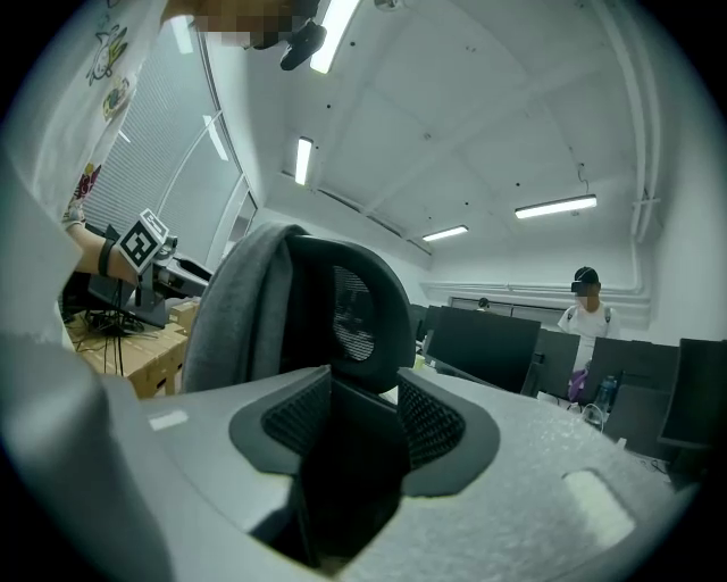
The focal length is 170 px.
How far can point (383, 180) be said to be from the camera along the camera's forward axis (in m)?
2.905

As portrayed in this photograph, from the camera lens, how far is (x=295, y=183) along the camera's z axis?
11.328ft

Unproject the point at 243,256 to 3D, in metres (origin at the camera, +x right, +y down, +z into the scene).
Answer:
(-0.126, -0.031, 0.157)

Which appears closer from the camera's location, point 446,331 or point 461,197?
point 446,331

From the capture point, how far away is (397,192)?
313.1cm

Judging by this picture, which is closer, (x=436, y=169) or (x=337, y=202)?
(x=436, y=169)

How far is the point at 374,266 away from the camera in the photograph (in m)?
0.164

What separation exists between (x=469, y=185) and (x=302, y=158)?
2.576 metres

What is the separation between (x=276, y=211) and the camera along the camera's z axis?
130.16 inches

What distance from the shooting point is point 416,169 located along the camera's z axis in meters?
2.330

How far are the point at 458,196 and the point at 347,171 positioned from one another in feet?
6.905

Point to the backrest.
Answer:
(351, 313)

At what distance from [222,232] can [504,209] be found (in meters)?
4.502

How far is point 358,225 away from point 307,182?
155.7 centimetres

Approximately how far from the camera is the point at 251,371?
14.9 centimetres

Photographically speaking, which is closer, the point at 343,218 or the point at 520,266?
the point at 520,266

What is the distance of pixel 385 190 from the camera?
307.2 centimetres

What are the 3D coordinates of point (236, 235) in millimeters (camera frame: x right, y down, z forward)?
(-2585, -1025, 2949)
